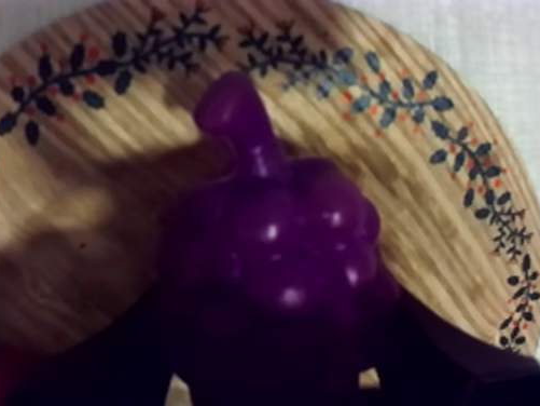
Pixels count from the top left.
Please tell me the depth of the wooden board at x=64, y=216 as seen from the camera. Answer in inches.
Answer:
5.2
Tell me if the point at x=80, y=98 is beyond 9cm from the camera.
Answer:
Yes
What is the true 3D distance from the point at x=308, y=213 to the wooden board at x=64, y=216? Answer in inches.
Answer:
3.4
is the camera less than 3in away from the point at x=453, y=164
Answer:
No
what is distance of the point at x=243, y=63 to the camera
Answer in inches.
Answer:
5.1
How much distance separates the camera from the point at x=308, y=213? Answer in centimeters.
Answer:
10.2
